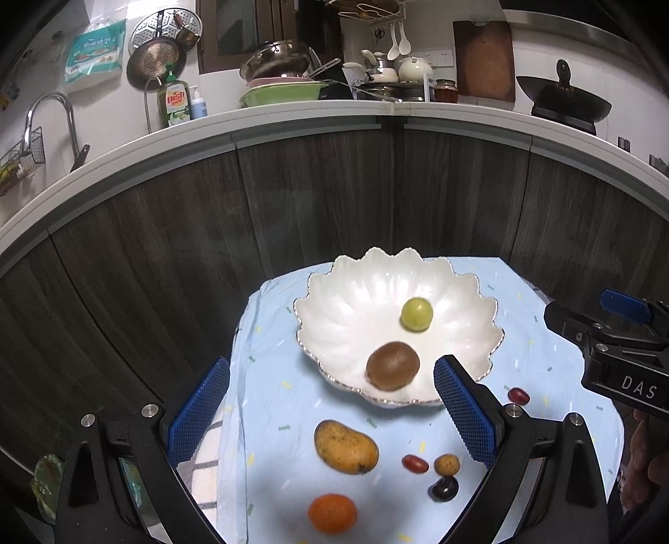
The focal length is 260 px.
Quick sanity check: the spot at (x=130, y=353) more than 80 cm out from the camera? No
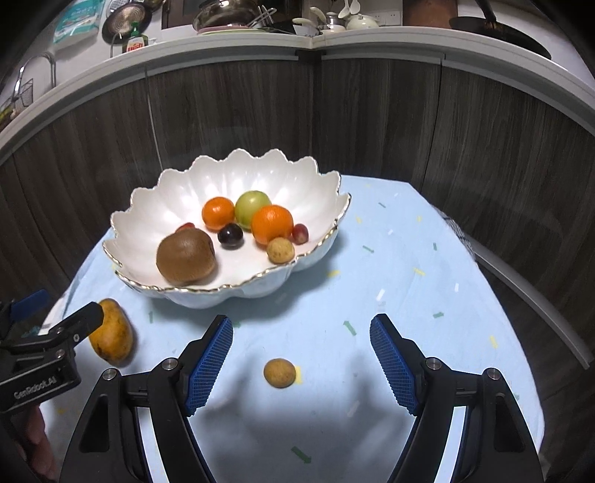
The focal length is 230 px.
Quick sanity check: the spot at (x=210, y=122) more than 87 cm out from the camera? No
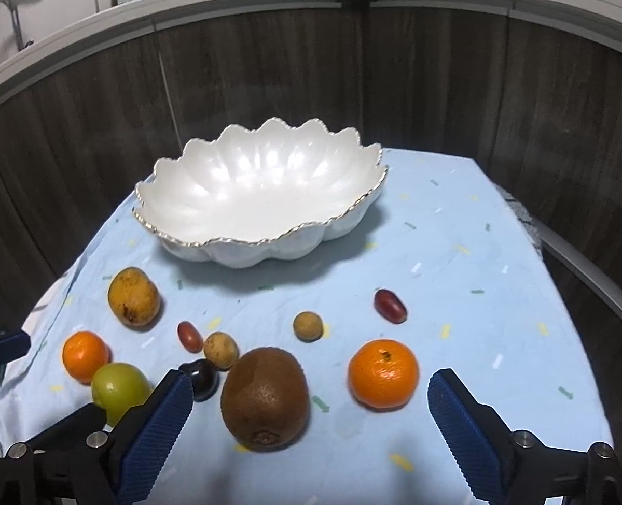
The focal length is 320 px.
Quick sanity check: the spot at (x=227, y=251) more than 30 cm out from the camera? No
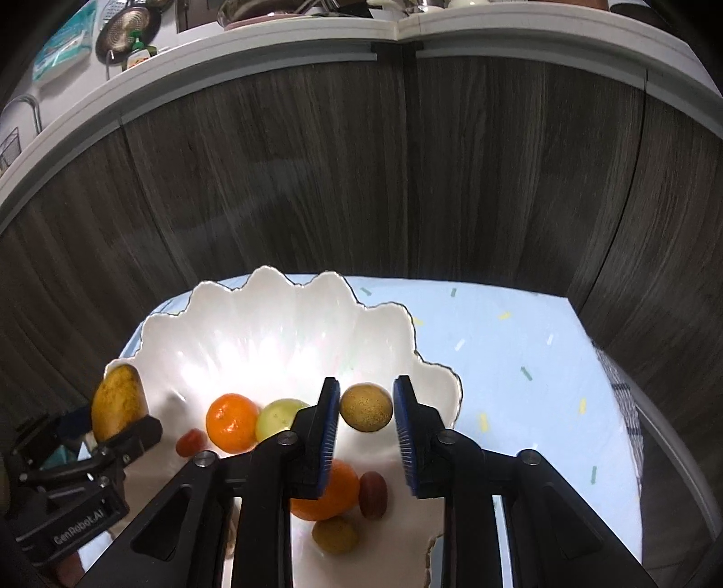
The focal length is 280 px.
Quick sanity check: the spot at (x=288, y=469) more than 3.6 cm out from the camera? Yes
